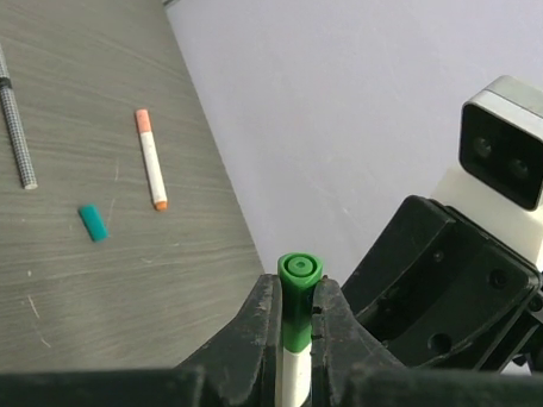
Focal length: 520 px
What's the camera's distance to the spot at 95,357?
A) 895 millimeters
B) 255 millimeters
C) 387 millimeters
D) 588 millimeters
C

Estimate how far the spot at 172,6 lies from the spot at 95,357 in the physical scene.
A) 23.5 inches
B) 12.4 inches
A

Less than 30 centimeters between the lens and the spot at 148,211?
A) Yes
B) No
B

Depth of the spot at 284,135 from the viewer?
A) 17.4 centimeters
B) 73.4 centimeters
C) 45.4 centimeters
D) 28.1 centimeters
B

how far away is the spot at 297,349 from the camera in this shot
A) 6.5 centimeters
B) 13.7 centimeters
B

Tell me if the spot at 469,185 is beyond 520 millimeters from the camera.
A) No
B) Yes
A

